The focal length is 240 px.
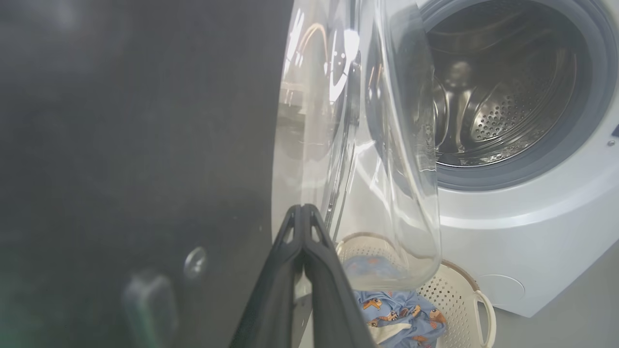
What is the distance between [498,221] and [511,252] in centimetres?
7.0

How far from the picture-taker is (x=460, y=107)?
1.969 ft

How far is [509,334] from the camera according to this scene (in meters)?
0.494

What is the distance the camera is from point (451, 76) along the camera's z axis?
57.7cm

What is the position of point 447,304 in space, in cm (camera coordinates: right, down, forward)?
(29.6, 29.2, 50.1)

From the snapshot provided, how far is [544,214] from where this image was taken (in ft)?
1.321

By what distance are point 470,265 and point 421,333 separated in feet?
0.582

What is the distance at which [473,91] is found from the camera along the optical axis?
0.574 metres

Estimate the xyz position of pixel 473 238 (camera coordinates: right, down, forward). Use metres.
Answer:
(0.328, 0.139, 0.468)

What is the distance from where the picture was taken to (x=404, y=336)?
0.422m

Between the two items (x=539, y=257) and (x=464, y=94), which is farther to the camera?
(x=464, y=94)

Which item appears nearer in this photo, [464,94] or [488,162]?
[488,162]

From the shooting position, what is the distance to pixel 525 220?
419 millimetres

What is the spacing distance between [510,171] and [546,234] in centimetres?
13.5

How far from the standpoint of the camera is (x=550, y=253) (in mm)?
418

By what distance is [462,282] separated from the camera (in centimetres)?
47.7

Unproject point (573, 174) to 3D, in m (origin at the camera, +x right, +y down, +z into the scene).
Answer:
(0.428, 0.010, 0.364)

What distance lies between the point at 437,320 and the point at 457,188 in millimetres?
278

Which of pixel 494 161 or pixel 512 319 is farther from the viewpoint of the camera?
pixel 512 319

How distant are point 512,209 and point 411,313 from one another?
0.274m

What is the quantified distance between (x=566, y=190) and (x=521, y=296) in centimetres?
25.7
